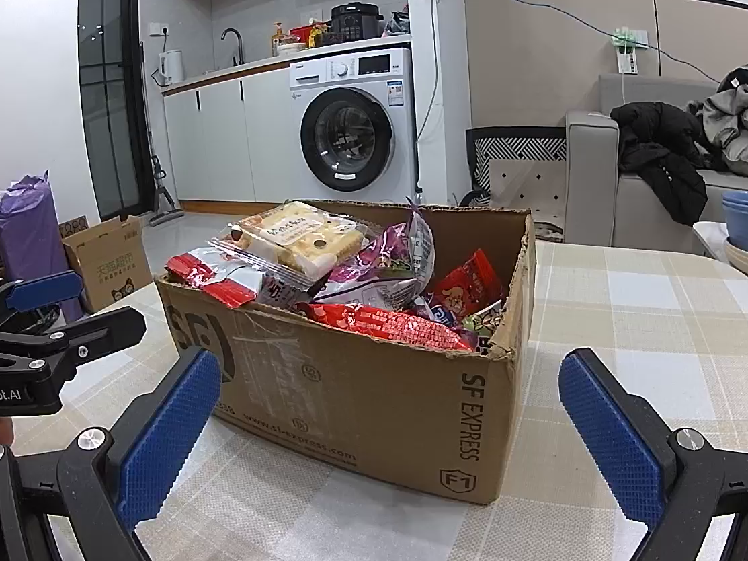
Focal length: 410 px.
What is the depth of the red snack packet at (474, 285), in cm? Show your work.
True span ≈ 3.9 cm
Endpoints: (446, 308), (493, 270)
Span in pixels = sqrt((493 - 446)^2 + (308 - 270)^2) = 60 px
Distance = focal length * true span / span in pixels = 410 * 3.9 / 60 = 26.6 cm
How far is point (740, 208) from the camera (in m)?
0.524
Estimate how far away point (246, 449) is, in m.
0.220
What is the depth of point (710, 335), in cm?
27.6
